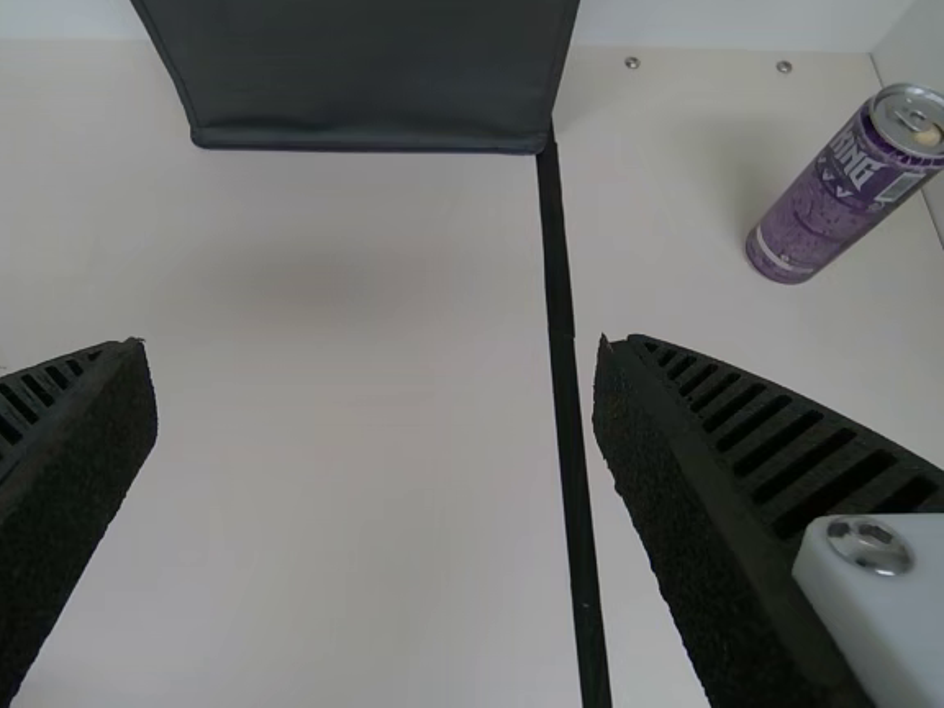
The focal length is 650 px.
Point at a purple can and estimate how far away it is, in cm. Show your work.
Pixel: (846, 186)
Opposite edges: (822, 149), (880, 220)
Span in pixels = sqrt((880 - 822)^2 + (220 - 149)^2) = 92 px
Real span: about 5.8 cm
Distance = focal length * real span / span in pixels = 650 * 5.8 / 92 = 41.0 cm
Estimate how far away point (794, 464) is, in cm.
7.7
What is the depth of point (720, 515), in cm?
7.2
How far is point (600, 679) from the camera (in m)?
0.378
